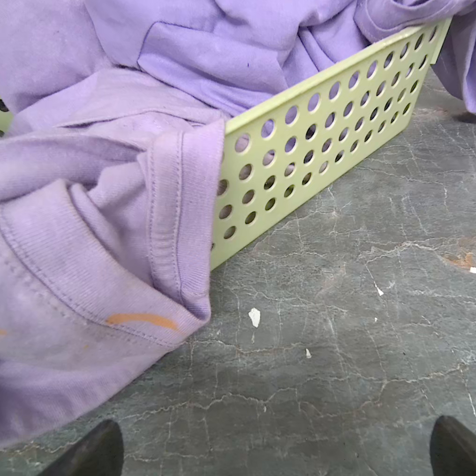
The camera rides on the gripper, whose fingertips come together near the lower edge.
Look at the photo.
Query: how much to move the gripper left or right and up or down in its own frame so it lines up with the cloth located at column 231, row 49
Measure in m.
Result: left 0.023, up 0.109
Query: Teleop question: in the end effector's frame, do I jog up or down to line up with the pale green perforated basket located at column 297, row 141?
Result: up
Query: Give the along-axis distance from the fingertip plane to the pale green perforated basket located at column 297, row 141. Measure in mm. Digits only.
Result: 111
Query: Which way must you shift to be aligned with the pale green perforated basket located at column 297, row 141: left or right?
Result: right
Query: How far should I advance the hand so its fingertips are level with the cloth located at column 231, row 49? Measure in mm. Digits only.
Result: 154
